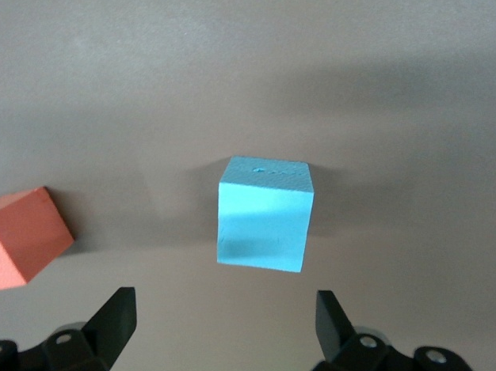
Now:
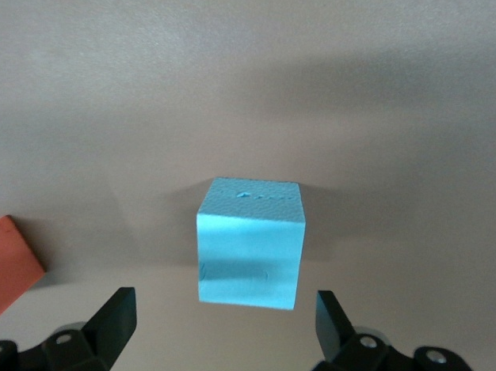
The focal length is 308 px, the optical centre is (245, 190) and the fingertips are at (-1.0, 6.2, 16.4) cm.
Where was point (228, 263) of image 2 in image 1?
[244, 227]
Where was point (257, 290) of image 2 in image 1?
[269, 253]
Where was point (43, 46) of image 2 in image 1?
[86, 33]
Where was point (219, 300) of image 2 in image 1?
[234, 262]
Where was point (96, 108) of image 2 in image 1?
[128, 90]
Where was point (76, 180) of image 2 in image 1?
[107, 156]
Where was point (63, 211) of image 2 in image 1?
[94, 184]
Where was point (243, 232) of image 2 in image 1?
[259, 199]
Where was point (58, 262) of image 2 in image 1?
[86, 231]
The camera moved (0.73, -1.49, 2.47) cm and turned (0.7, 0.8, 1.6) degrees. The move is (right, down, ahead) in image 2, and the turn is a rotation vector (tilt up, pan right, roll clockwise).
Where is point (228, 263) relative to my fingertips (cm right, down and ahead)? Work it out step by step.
Same point in image 1: (244, 227)
Lens distortion: small
Corrected for the turn = (244, 227) rotated by (-0.7, -0.8, -1.6) degrees = (241, 231)
Parallax in y = 231 − 263 = -32 px
Pixels from centre = 231 − 190 = 41 px
Depth = (focal length × move down − pixels from centre × move ahead) ÷ parallax = (308 × (-1.49) − 41 × 2.47) ÷ (-32) = (-458.92 − 101.27) ÷ (-32) = -560.19 ÷ (-32) = 17.5 cm
Right of the camera = (x − centre x) × depth ÷ focal length = (228 − 245) × 17.5 ÷ 308 = -1.0 cm
Down from the camera = (y − centre y) × depth ÷ focal length = (263 − 190) × 17.5 ÷ 308 = 4.1 cm
Offset = (right, down, depth) − fingertips = (-1.0, 4.1, 17.5) − (-1.0, 6.2, 16.4) = (0.0, -2.1, 1.1) cm
Between the fingers? no
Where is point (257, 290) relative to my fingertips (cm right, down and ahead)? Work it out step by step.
Same point in image 1: (269, 253)
Lens distortion: small
Corrected for the turn = (269, 253) rotated by (-0.7, -0.8, -1.6) degrees = (267, 256)
Parallax in y = 256 − 290 = -34 px
Pixels from centre = 256 − 190 = 66 px
Depth = (focal length × move down − pixels from centre × move ahead) ÷ parallax = (308 × (-1.49) − 66 × 2.47) ÷ (-34) = (-458.92 − 163.02) ÷ (-34) = -621.94 ÷ (-34) = 18.3 cm
Right of the camera = (x − centre x) × depth ÷ focal length = (257 − 245) × 18.3 ÷ 308 = 0.7 cm
Down from the camera = (y − centre y) × depth ÷ focal length = (290 − 190) × 18.3 ÷ 308 = 5.9 cm
Offset = (right, down, depth) − fingertips = (0.7, 5.9, 18.3) − (-1.0, 6.2, 16.4) = (1.7, -0.3, 1.9) cm
Between the fingers? no
